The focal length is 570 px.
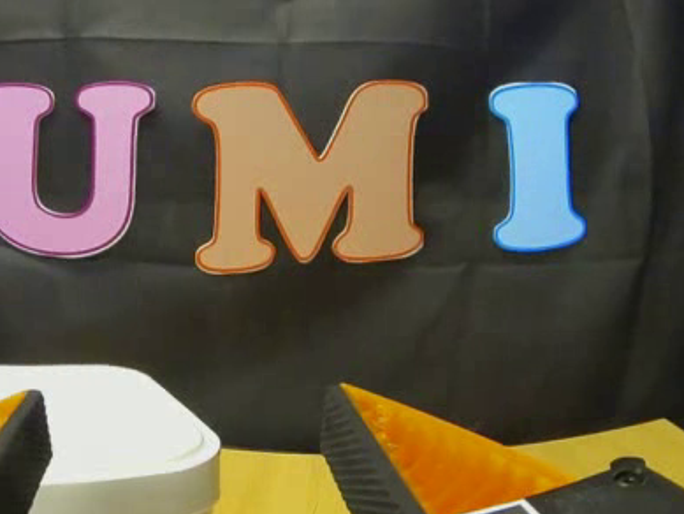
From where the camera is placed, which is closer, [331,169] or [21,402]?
[21,402]

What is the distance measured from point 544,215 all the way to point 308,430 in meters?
0.500

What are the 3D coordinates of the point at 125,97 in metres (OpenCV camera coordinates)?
(-0.300, -0.249, 0.702)

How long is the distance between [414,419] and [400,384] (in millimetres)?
735

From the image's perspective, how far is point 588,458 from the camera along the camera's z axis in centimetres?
74.2

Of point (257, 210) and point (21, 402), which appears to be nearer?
point (21, 402)

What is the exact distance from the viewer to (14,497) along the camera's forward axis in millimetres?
113

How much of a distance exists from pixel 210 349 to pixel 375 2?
2.055 feet

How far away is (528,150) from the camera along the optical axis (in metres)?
0.788

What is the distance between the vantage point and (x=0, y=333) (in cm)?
74.1

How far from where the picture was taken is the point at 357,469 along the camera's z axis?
0.435 feet

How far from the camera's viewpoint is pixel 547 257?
0.807m

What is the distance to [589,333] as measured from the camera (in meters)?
0.811

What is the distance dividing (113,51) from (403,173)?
467 millimetres

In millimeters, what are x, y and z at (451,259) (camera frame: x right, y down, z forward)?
(161, 10, 817)

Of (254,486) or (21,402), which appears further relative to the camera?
(254,486)

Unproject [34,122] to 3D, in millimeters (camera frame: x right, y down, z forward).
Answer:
(-443, -209, 691)

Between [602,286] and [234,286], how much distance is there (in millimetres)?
551

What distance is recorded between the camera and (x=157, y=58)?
705 mm

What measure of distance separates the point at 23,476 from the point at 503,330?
2.577 feet

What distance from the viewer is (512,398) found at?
0.851 metres
